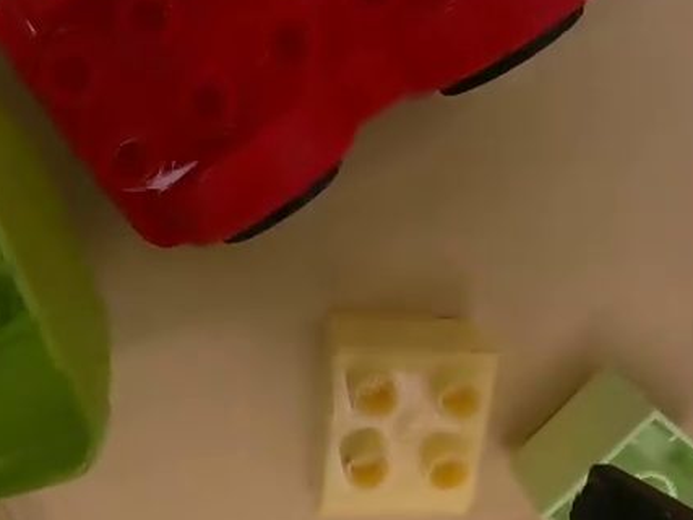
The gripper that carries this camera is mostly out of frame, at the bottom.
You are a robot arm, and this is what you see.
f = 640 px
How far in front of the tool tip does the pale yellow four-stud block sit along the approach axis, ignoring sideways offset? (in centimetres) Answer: around 3.1 cm
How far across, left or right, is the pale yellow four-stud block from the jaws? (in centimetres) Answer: right by 2.9 cm
